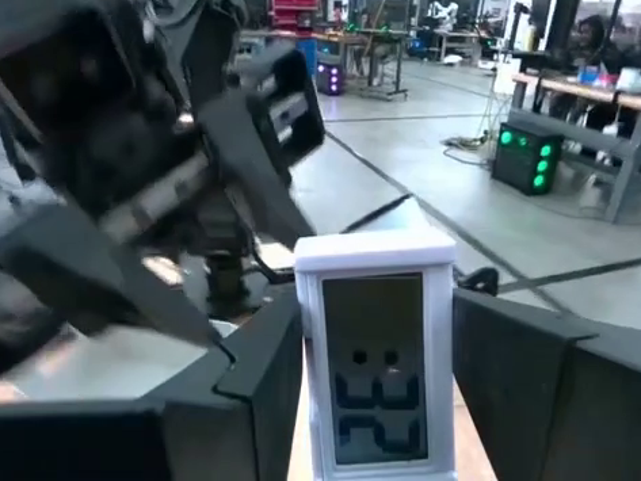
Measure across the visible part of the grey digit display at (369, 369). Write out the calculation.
Real size ~ 2.1 cm
Opposite edges: (330, 372), (423, 366)
Apparent size = sqrt((423 - 330)**2 + (372 - 366)**2) = 93 px
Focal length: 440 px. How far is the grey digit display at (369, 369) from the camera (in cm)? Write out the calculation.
Depth = focal length * real size / apparent size = 440 * 2.1 / 93 = 9.9 cm
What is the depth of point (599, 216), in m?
3.231
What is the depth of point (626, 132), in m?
3.151
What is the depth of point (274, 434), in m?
0.072
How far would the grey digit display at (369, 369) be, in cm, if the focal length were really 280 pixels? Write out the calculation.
Depth = focal length * real size / apparent size = 280 * 2.1 / 93 = 6.3 cm
